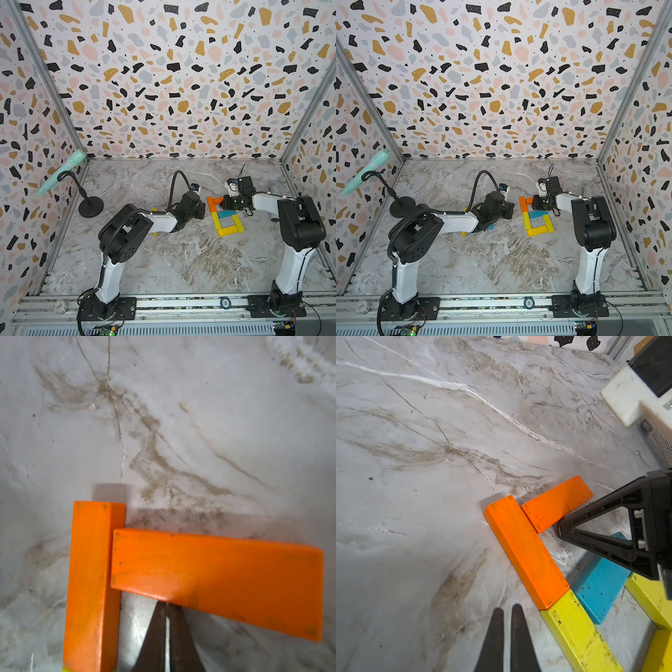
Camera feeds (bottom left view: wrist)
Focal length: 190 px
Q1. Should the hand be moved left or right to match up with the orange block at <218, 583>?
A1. Right, judging by the image.

